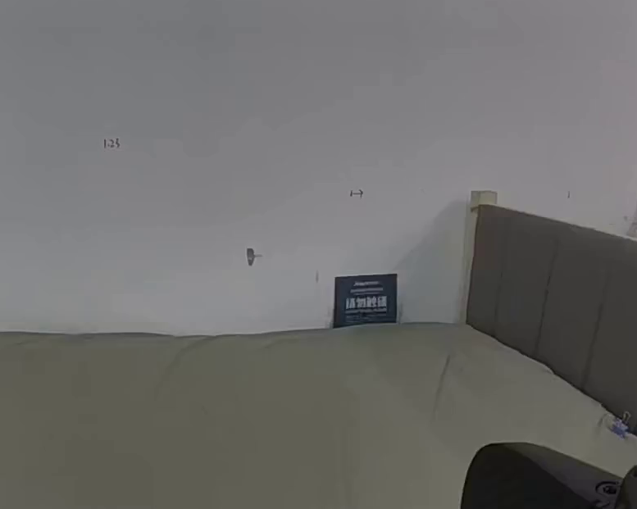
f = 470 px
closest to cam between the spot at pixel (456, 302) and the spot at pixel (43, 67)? spot at pixel (43, 67)
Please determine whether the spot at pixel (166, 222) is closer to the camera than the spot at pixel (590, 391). No
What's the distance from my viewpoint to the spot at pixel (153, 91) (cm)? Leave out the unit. 101.0
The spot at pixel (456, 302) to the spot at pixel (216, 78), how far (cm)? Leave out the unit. 91.2
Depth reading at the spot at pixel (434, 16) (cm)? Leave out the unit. 116.1
